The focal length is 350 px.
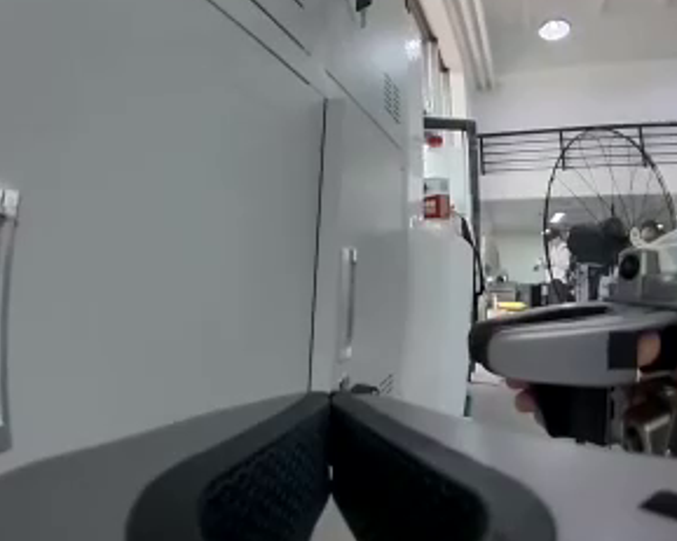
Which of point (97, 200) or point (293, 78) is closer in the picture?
point (97, 200)

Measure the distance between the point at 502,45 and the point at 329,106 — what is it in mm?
6154

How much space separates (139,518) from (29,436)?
0.126 metres

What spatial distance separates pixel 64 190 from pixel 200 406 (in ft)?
0.482

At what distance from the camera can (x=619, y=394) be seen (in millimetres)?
192

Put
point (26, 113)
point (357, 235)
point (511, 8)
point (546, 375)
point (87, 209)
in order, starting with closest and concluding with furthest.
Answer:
point (26, 113) → point (87, 209) → point (546, 375) → point (357, 235) → point (511, 8)

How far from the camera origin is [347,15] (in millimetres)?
361

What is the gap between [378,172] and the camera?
17.57 inches

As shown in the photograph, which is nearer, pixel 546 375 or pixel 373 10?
pixel 546 375

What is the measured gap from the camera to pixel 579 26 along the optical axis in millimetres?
4093

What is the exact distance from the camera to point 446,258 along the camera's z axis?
24.36 inches

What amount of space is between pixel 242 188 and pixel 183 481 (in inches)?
7.87

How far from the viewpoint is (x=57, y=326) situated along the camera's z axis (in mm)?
129

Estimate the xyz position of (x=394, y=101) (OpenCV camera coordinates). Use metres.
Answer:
(0.092, -0.267, 0.519)

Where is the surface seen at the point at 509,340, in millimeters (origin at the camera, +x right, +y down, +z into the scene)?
(85, 36, 169)

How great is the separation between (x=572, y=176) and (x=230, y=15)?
18.847 ft

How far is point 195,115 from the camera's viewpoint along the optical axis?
0.187 meters

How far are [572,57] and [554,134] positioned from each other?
1.274m

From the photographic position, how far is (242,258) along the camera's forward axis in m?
0.235

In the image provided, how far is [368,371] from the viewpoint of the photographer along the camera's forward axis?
0.427 metres

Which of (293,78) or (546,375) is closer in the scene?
(546,375)

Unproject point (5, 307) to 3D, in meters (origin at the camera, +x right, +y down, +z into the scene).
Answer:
(-0.131, 0.019, 0.108)

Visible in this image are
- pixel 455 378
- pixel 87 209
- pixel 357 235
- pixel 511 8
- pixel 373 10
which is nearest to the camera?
pixel 87 209
